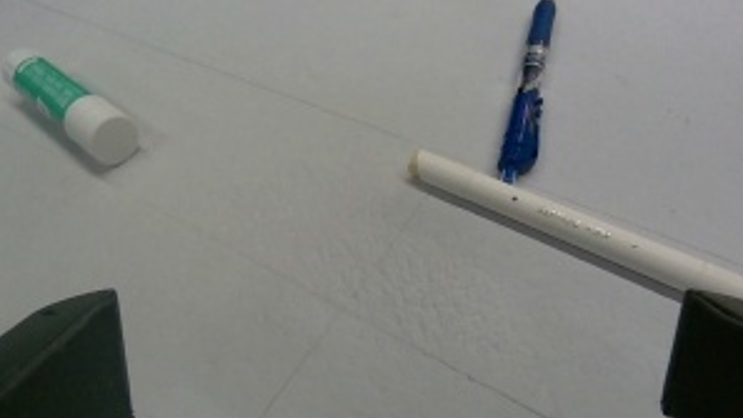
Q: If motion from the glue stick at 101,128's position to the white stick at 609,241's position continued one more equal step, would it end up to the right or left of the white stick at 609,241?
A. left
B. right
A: B
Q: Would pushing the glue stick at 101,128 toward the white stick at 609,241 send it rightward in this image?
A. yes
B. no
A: A
